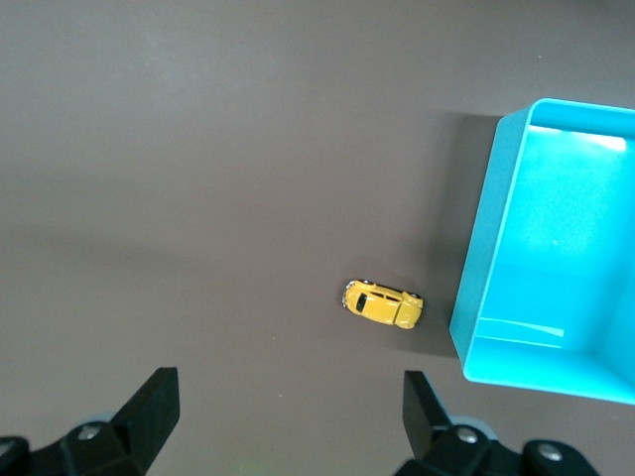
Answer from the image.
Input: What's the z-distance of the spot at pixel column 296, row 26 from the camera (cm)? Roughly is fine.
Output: roughly 46 cm
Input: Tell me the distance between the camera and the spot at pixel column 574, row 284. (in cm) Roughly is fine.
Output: roughly 52 cm
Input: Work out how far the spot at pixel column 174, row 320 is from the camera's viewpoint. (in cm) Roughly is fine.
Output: roughly 57 cm
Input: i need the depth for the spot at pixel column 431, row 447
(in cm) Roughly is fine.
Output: roughly 10 cm
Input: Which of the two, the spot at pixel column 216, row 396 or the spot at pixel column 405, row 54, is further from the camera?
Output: the spot at pixel column 216, row 396
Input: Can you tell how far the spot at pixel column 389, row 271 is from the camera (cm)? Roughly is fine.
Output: roughly 53 cm
